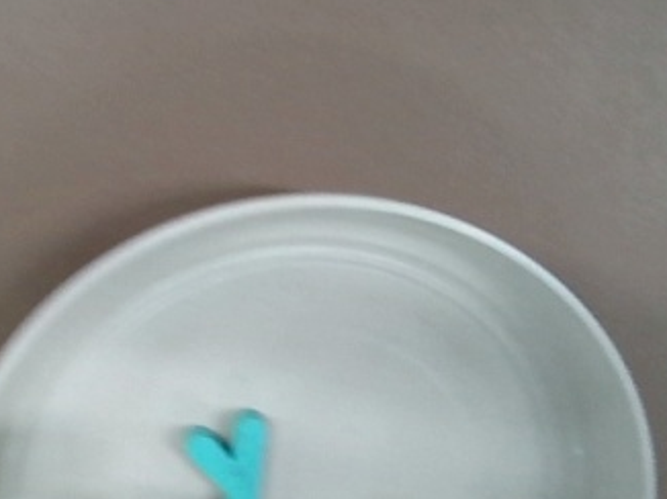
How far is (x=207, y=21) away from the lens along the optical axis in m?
0.209

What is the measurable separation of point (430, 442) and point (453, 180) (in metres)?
0.077

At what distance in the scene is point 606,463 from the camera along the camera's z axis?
0.769 ft

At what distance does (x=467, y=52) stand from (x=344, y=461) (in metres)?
0.120

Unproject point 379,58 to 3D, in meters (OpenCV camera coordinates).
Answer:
(0.011, -0.050, 0.220)

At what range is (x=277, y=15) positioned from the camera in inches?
8.36

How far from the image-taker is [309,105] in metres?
0.218

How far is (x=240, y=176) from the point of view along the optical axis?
21.7 centimetres

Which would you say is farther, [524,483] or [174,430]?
[524,483]

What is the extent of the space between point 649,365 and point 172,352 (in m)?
0.143

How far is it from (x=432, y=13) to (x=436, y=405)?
0.357 feet

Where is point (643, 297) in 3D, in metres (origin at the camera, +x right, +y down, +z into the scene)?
(0.090, 0.015, 0.247)

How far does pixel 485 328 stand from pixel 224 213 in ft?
0.274

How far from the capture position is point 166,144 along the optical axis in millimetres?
212

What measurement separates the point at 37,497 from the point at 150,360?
0.173 ft

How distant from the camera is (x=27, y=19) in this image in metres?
0.200

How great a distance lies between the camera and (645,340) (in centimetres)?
25.0

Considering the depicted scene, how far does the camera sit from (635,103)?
236mm

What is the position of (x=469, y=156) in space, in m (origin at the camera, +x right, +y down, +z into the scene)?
(0.036, -0.025, 0.229)

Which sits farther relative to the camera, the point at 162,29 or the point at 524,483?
the point at 524,483

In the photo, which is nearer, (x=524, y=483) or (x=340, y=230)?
(x=340, y=230)
